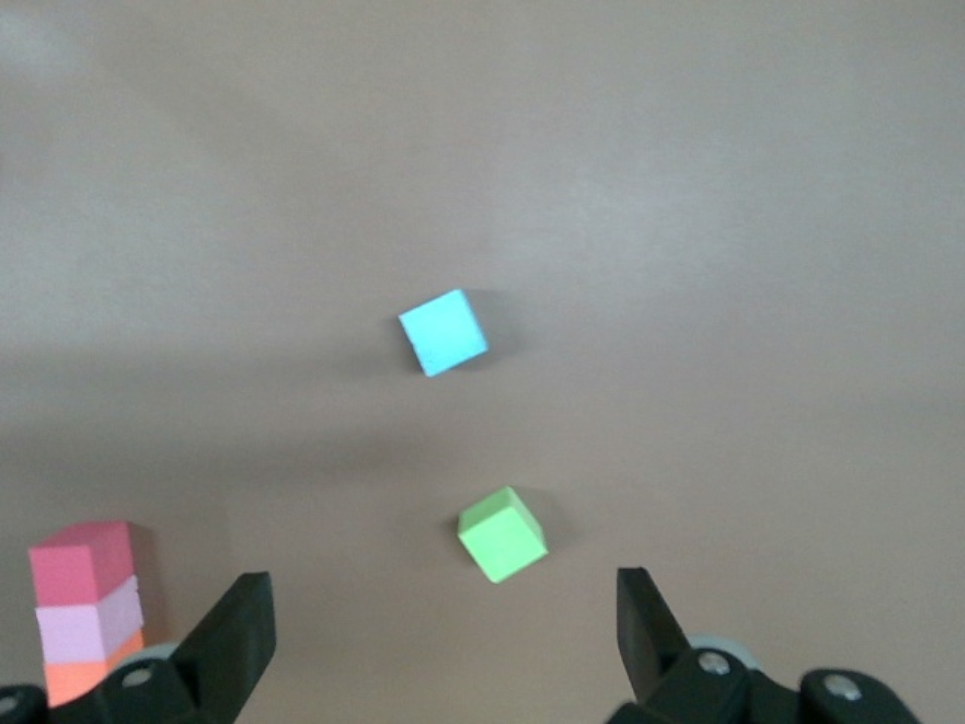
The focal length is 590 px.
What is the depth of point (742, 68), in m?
0.546
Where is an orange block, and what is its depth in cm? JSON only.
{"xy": [68, 679], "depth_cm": 56.8}
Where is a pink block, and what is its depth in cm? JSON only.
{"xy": [85, 558], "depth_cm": 55.4}
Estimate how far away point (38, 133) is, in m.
0.560
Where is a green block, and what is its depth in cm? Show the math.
Location: (501, 534)
Endpoints: (481, 501), (521, 567)
Span in the image = √((521 − 481)² + (567 − 501)²) = 77 px
Actual span ≈ 7.4 cm
Distance = focal length × actual span ÷ span in the image = 590 × 7.4 ÷ 77 = 56.7 cm
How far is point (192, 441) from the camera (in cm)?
60.1
